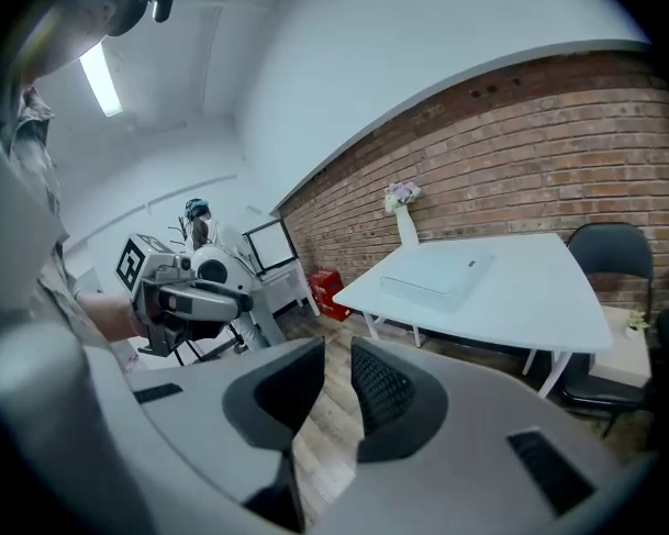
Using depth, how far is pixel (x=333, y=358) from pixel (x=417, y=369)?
1.543 metres
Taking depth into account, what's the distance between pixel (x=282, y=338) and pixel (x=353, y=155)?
1.631 metres
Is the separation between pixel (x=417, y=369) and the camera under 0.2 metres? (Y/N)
Y
